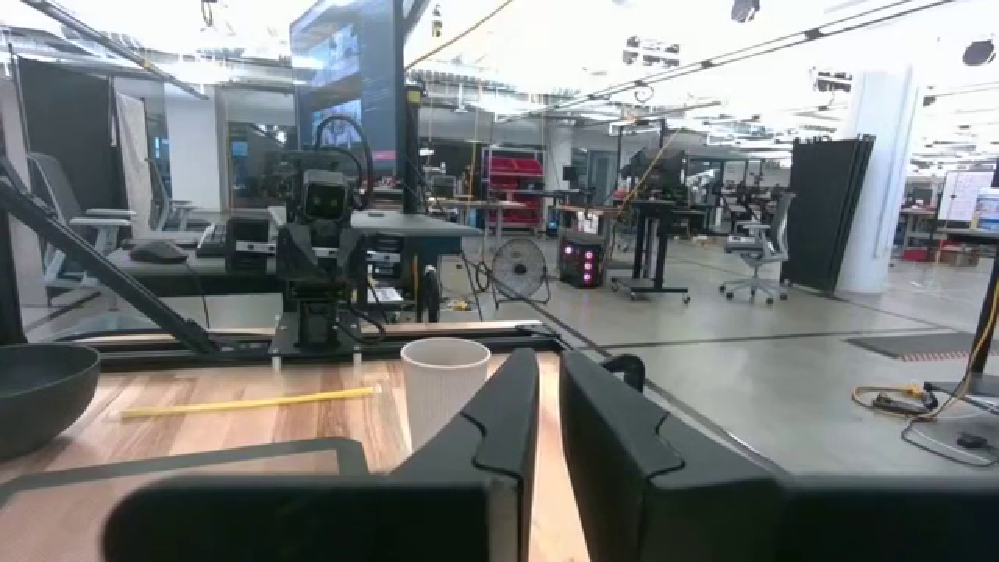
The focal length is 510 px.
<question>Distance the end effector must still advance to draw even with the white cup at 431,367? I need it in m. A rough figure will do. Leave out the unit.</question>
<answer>0.28</answer>
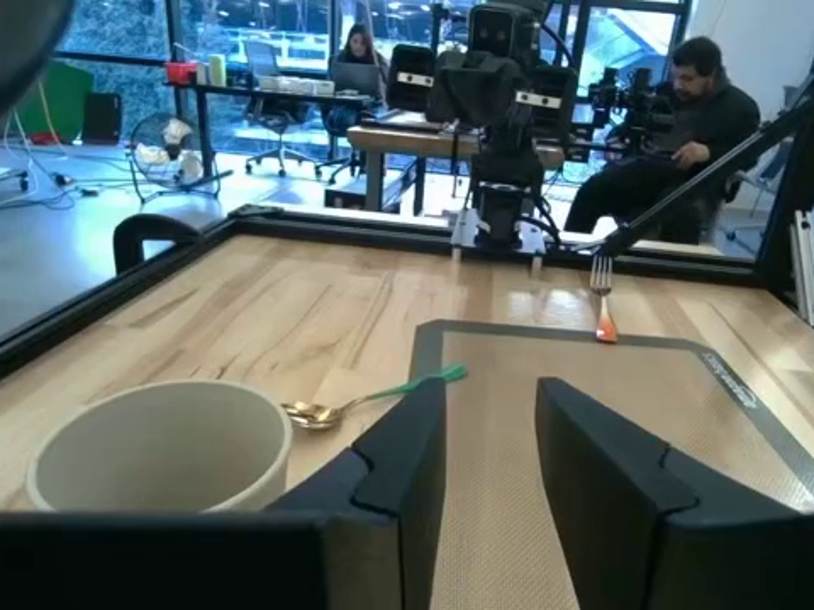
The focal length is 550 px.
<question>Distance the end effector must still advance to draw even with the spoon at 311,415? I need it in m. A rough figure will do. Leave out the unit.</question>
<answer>0.25</answer>
